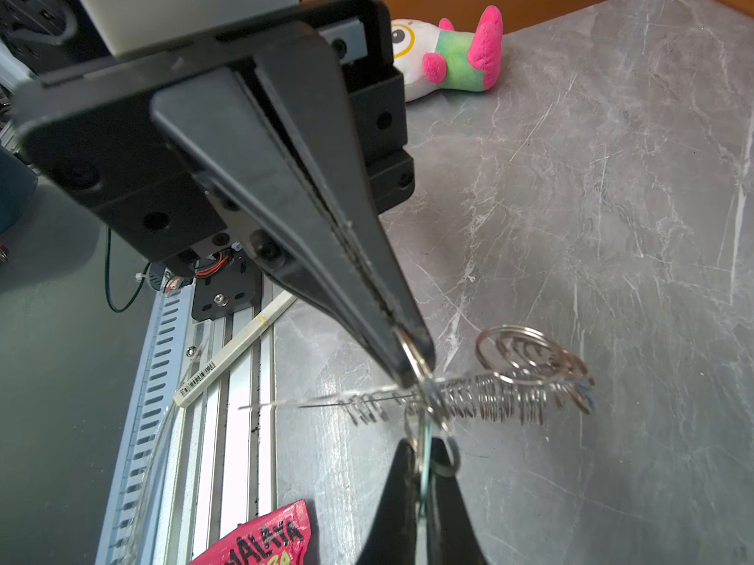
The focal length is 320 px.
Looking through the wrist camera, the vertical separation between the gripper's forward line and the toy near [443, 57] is fourteen centimetres up.
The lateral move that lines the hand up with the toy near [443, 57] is two centimetres to the right.
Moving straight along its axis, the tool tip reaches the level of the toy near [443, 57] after forty-two centimetres.
